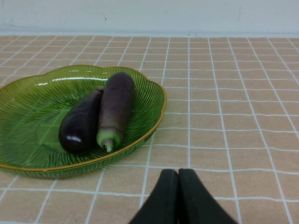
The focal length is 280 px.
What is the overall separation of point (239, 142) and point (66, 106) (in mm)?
271

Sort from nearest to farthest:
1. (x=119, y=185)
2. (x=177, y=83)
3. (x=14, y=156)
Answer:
(x=119, y=185), (x=14, y=156), (x=177, y=83)

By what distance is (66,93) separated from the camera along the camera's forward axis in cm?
46.6

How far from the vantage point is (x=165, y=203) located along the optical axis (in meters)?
0.086

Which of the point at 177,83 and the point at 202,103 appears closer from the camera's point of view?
the point at 202,103

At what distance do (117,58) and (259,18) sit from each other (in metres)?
0.378

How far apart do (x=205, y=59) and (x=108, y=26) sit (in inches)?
12.01

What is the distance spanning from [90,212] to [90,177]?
0.049 meters

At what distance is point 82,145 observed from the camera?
340 millimetres

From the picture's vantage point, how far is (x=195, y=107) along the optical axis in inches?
17.50

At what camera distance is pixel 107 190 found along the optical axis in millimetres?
309

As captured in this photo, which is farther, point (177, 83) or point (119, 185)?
point (177, 83)

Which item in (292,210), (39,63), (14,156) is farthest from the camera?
(39,63)

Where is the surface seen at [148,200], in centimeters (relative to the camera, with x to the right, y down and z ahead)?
(0.0, 2.8, 8.9)

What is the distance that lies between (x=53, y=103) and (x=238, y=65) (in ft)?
1.189

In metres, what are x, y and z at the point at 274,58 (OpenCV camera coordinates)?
(0.267, -0.114, 0.594)

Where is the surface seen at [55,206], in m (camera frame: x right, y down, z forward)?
(-0.096, 0.097, 0.296)

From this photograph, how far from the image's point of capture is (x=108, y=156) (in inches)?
11.85

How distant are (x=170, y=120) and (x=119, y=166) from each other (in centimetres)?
11.4

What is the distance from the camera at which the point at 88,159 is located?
0.349 metres

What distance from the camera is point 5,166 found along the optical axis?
0.298m

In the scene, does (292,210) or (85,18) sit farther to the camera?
(85,18)

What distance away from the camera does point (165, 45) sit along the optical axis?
2.258ft
